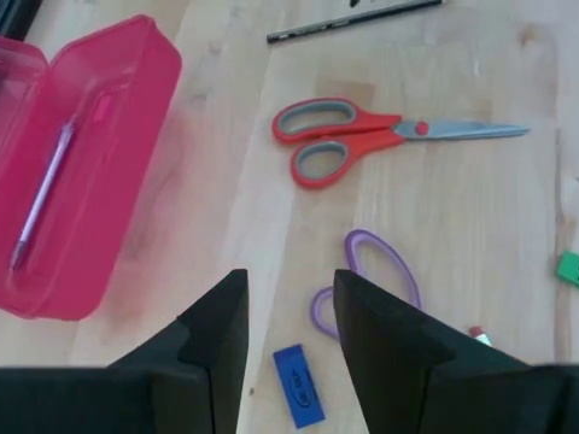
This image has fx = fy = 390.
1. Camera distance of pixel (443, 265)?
11 inches
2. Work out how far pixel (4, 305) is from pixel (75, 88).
8 inches
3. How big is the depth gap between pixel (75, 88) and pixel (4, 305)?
5 inches
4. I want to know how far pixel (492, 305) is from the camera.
11 inches
